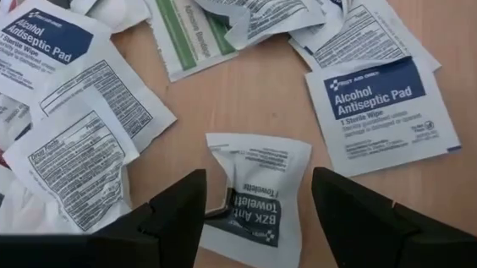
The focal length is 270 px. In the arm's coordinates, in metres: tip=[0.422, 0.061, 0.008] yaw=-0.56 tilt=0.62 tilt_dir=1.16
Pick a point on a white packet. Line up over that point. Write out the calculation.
White packet: at (254, 235)
Spot straight below the gripper: (259, 178)
Error right in the image ≈ -0.003 m
Error up in the image ≈ -0.023 m
Image right, in the arm's axes = (cos(yaw), sin(yaw)) = (cos(-0.56), sin(-0.56)) = (0.847, -0.531)
Image up, in the arm's axes = (-sin(yaw), cos(yaw)) = (0.531, 0.847)
Move = error right × image right + error up × image up = -0.003 × (0.847, -0.531) + (-0.023) × (0.531, 0.847) = (-0.015, -0.018) m
New position = tip + move = (0.422, 0.061) + (-0.015, -0.018) = (0.407, 0.043) m
Length of the move = √((-0.015)² + (-0.018)²) = 0.023 m
Lined up to begin with (within 0.02 m)? 0.023 ≥ 0.02, so no
